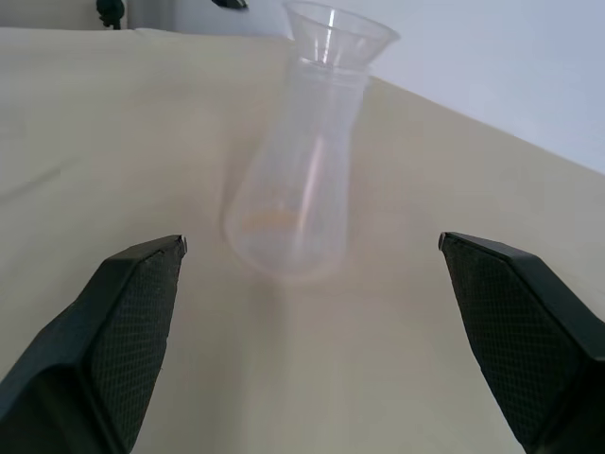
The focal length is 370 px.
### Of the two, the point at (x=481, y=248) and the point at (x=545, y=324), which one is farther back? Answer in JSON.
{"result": "point at (x=481, y=248)"}

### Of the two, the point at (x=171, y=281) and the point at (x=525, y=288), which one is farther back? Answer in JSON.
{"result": "point at (x=171, y=281)"}

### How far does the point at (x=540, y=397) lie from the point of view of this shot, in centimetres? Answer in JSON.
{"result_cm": 6.3}

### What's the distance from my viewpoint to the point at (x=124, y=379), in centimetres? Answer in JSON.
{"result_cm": 6.5}

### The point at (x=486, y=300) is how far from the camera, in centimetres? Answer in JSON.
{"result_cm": 7.9}

